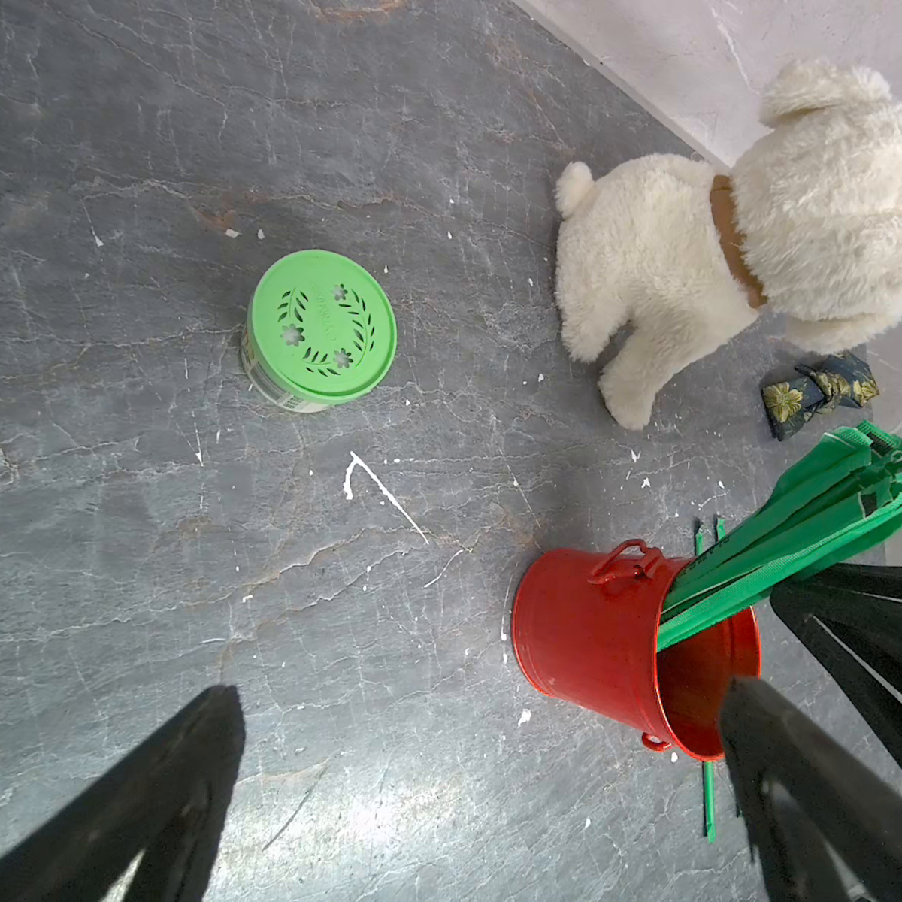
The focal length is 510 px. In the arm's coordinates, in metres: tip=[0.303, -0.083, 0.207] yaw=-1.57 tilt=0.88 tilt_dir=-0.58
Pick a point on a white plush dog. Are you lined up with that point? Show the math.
White plush dog: at (741, 249)
Where the gripper would land, going straight down: (268, 618)
Gap right in the image ~ 0.229 m
Gap up in the image ~ 0.201 m
Image right, in the arm's axes = (cos(yaw), sin(yaw)) = (cos(-1.57), sin(-1.57)) = (0.001, -1.000)
Image up, in the arm's axes = (-sin(yaw), cos(yaw)) = (1.000, 0.001)
Move = gap right * image right + gap up * image up = 0.229 * (0.001, -1.000) + 0.201 * (1.000, 0.001) = (0.201, -0.229) m
Goal = tip + move = (0.303, -0.083) + (0.201, -0.229) = (0.504, -0.312) m
Distance to move = sqrt(0.201**2 + (-0.229)**2) = 0.305 m
Lined up (within 0.02 m)? 0.305 >= 0.02, so no
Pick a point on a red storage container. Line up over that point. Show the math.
Red storage container: at (592, 640)
Where the gripper would land, going straight down: (268, 618)
Gap right in the image ~ 0.149 m
Gap up in the image ~ -0.013 m
Image right, in the arm's axes = (cos(yaw), sin(yaw)) = (cos(-1.57), sin(-1.57)) = (0.001, -1.000)
Image up, in the arm's axes = (-sin(yaw), cos(yaw)) = (1.000, 0.001)
Move = gap right * image right + gap up * image up = 0.149 * (0.001, -1.000) + (-0.013) * (1.000, 0.001) = (-0.013, -0.149) m
Goal = tip + move = (0.303, -0.083) + (-0.013, -0.149) = (0.290, -0.232) m
Distance to move = sqrt((-0.013)**2 + (-0.149)**2) = 0.150 m
Lined up to begin with (within 0.02 m)? 0.150 >= 0.02, so no
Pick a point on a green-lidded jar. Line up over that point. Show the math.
Green-lidded jar: at (321, 328)
Where the gripper would land, going straight down: (268, 618)
Gap right in the image ~ 0.000 m
Gap up in the image ~ 0.124 m
Image right, in the arm's axes = (cos(yaw), sin(yaw)) = (cos(-1.57), sin(-1.57)) = (0.001, -1.000)
Image up, in the arm's axes = (-sin(yaw), cos(yaw)) = (1.000, 0.001)
Move = gap right * image right + gap up * image up = 0.000 * (0.001, -1.000) + 0.124 * (1.000, 0.001) = (0.124, 0.000) m
Goal = tip + move = (0.303, -0.083) + (0.124, 0.000) = (0.427, -0.083) m
Distance to move = sqrt(0.124**2 + 0.000**2) = 0.124 m
Lined up to begin with (within 0.02 m)? 0.124 >= 0.02, so no
